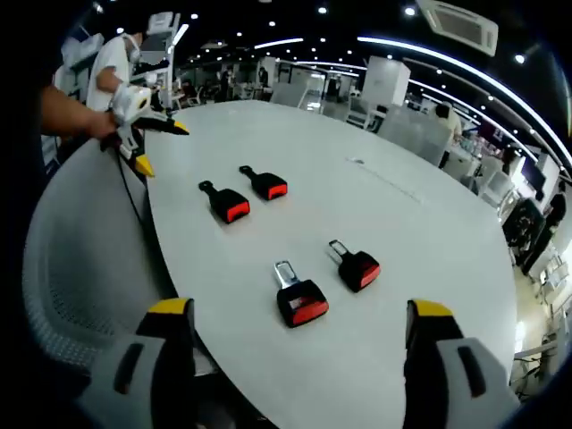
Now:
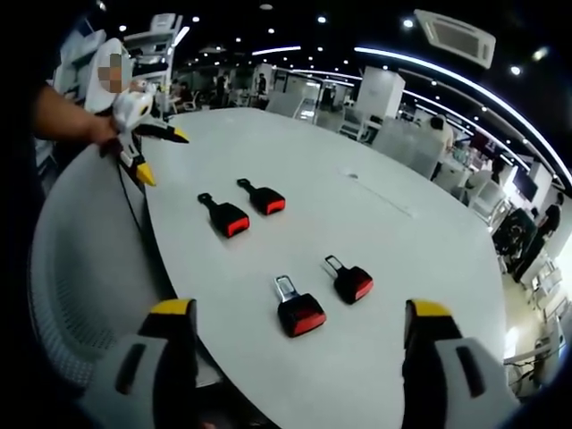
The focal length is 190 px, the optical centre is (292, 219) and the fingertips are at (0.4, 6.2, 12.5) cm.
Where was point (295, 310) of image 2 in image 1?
[294, 297]
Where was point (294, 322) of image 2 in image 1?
[293, 310]
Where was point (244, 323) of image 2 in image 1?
[241, 312]
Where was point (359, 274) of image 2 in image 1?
[365, 260]
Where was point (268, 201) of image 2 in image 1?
[270, 186]
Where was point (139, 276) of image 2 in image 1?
[138, 266]
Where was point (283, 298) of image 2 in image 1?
[283, 284]
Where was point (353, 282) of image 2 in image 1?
[358, 269]
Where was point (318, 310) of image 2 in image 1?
[320, 298]
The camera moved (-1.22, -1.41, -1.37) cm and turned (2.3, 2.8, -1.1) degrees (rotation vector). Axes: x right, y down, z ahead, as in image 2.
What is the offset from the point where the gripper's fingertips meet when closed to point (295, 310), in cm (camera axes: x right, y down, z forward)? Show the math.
Same point in image 1: (294, 297)
Lens distortion: small
With the camera's turn undone = (294, 297) rotated by (-2.3, -2.8, 1.1) degrees = (283, 306)
Disparity in x = 283 - 295 = -12 px
Pixels from centre = 283 - 292 = -9 px
Depth = (focal length · move right - pixels from centre · move ahead) / disparity = (190 · (-1.22) - (-9) · (-1.37)) / (-12) = (-231.8 - 12.33) / (-12) = -244.13 / (-12) = 20.3 cm
Right of the camera ≈ 0.3 cm
Down from the camera ≈ 10.6 cm
From the fingertips = (right, down, depth) - fingertips = (0.3, 10.6, 20.3) - (0.4, 6.2, 12.5) = (-0.1, 4.4, 7.8) cm
Between the fingers? no
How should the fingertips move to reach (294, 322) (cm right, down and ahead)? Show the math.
Same point in image 1: (293, 310)
Lens distortion: noticeable, but triangulation still works here
With the camera's turn undone = (293, 310) rotated by (-2.3, -2.8, 1.1) degrees = (282, 320)
Disparity in x = 282 - 294 = -12 px
Pixels from centre = 282 - 292 = -10 px
Depth = (focal length · move right - pixels from centre · move ahead) / disparity = (190 · (-1.22) - (-10) · (-1.37)) / (-12) = (-231.8 - 13.7) / (-12) = -245.5 / (-12) = 20.5 cm
Right of the camera ≈ 0.3 cm
Down from the camera ≈ 12.4 cm
From the fingertips = (right, down, depth) - fingertips = (0.3, 12.4, 20.5) - (0.4, 6.2, 12.5) = (-0.1, 6.2, 8.0) cm
Between the fingers? no
